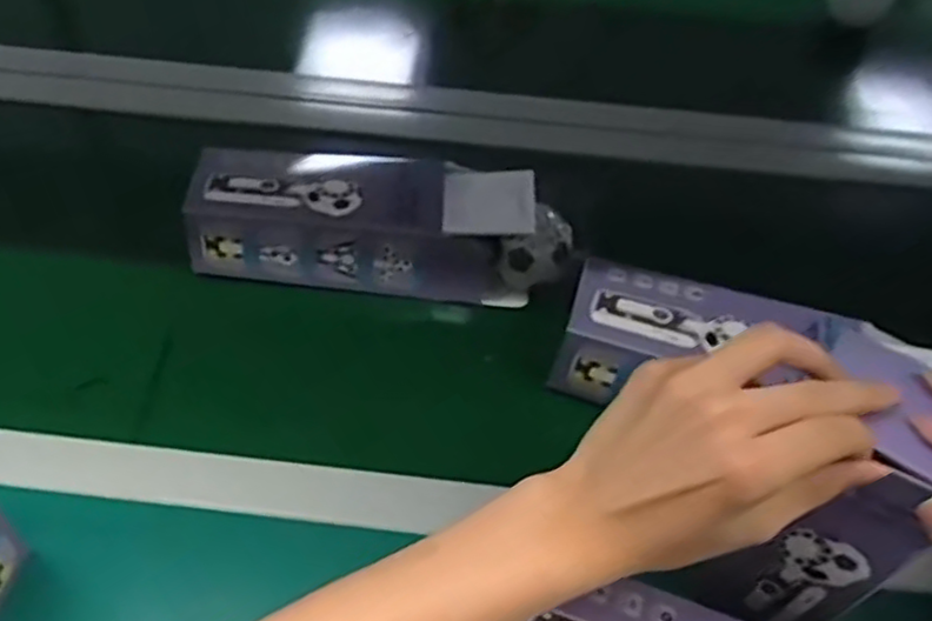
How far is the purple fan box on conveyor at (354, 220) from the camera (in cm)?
64.3
